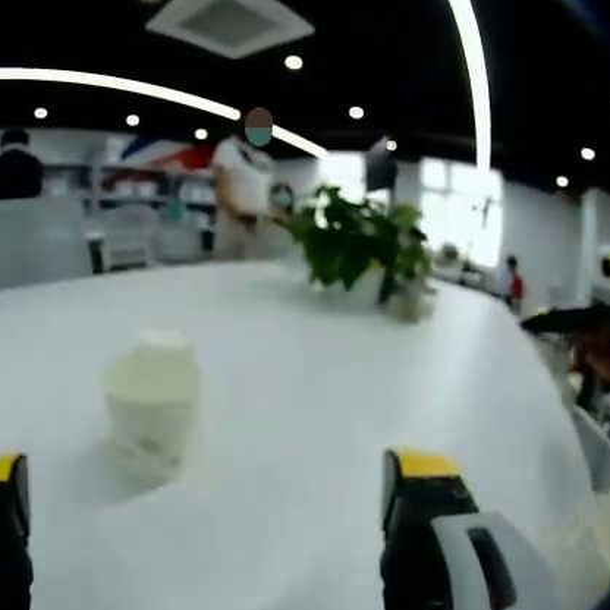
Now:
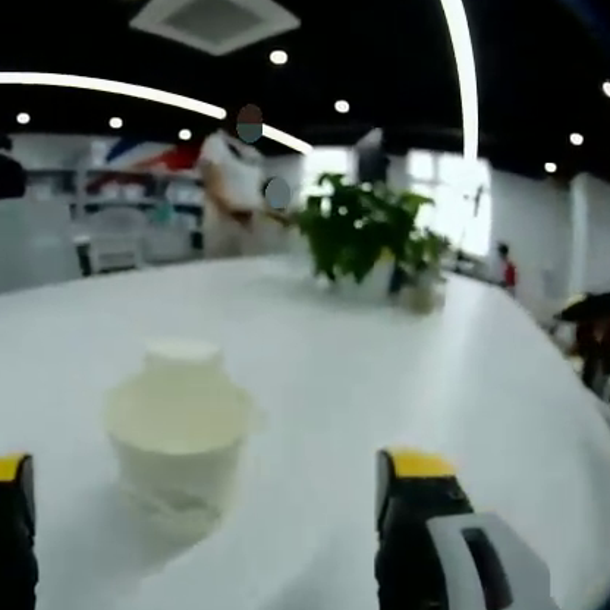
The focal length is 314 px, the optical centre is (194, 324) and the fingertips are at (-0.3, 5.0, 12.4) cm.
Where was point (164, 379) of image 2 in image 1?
[155, 361]
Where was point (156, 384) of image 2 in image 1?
[143, 365]
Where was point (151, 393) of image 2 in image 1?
[139, 373]
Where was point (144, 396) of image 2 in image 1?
[133, 375]
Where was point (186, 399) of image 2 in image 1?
[169, 376]
